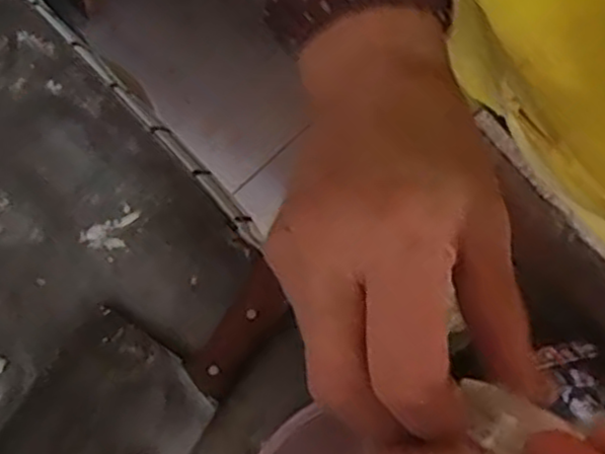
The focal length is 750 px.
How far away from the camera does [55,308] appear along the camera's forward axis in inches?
18.49

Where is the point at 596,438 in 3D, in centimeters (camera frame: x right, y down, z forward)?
(8.9, 6.4, 23.0)

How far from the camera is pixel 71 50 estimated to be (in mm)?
501

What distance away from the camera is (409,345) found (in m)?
0.22

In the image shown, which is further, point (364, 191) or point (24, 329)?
point (24, 329)

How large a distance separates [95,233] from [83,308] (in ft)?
0.16

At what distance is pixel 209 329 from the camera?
1.544ft

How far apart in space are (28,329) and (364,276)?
0.31 metres

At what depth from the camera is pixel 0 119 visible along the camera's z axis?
0.49 meters

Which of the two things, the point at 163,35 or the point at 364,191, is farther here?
the point at 163,35

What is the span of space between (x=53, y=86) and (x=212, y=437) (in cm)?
25.0

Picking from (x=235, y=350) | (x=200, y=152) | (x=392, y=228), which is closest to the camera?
(x=392, y=228)

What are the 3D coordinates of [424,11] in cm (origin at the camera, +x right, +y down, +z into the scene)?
(4.4, -7.9, 27.2)

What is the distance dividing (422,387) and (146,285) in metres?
0.29

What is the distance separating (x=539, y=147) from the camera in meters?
0.47

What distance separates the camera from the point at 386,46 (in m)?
0.27

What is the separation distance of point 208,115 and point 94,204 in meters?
0.90

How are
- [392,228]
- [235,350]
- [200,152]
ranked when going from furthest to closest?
[200,152] → [235,350] → [392,228]

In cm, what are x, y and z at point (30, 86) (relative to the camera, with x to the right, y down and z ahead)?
(-18.1, -9.3, 49.4)

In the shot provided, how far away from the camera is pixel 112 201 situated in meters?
0.48

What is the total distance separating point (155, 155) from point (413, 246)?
1.005 feet

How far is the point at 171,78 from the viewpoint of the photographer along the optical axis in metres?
1.36

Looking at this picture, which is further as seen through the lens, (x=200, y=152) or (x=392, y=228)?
(x=200, y=152)
